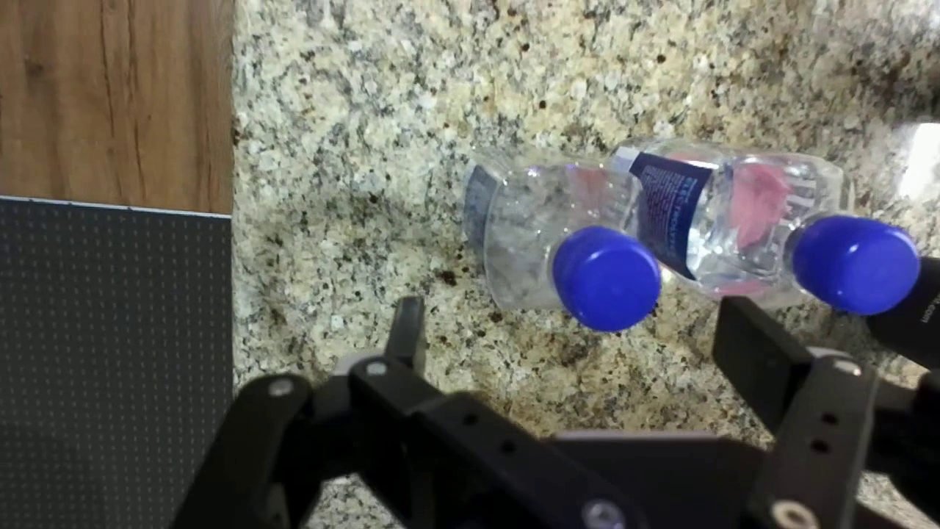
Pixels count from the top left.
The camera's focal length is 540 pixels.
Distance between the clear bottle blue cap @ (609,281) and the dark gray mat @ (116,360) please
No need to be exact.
Just about 136 centimeters.
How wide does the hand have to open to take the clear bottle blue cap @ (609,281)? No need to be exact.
3 centimeters, roughly.
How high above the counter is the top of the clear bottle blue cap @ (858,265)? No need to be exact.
Its top is 18 centimeters up.
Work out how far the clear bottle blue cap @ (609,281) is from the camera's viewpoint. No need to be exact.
I'd say 16 centimeters.
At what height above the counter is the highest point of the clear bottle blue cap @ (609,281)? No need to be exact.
Its top is 18 centimeters up.
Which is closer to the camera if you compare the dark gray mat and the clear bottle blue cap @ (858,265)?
Going with the clear bottle blue cap.
